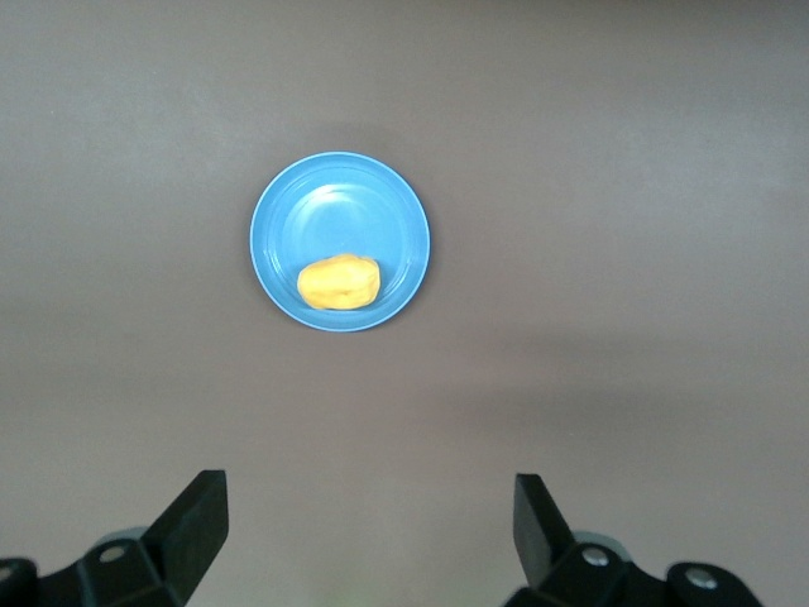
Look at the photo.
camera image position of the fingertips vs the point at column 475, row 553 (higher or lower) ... Higher.
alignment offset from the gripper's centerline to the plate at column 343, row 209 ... 5.8 centimeters left; 12.2 centimeters up.
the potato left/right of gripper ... Left.
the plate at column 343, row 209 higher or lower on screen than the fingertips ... Higher.
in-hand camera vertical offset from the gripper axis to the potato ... 4.2 centimeters up.
